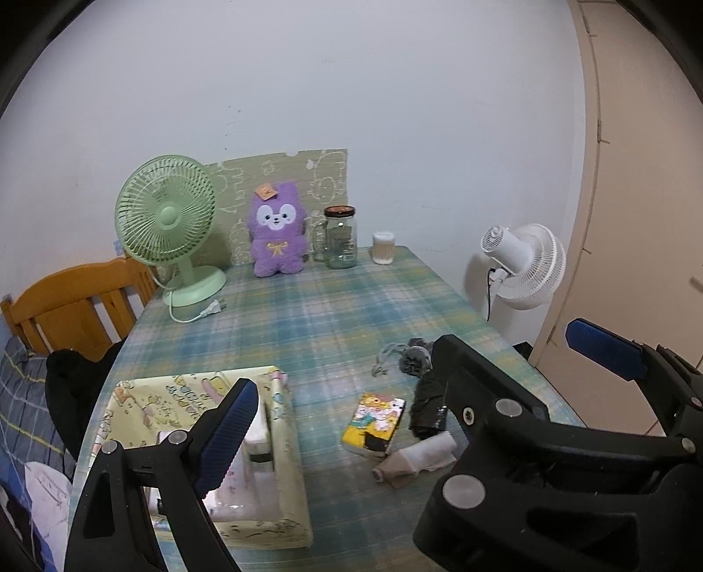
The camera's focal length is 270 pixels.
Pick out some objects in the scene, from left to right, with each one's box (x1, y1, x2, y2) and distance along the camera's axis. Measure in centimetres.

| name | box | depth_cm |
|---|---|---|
| green desk fan | [115, 155, 226, 307] | 37.2 |
| white bottle | [204, 444, 259, 522] | 20.2 |
| purple plush toy | [247, 182, 308, 277] | 57.3 |
| glass mason jar | [313, 205, 357, 269] | 59.9 |
| yellow cartoon box | [341, 392, 406, 458] | 27.0 |
| small white cup | [371, 231, 395, 265] | 64.4 |
| white paper roll | [372, 431, 457, 482] | 24.5 |
| white fan | [482, 224, 565, 310] | 68.4 |

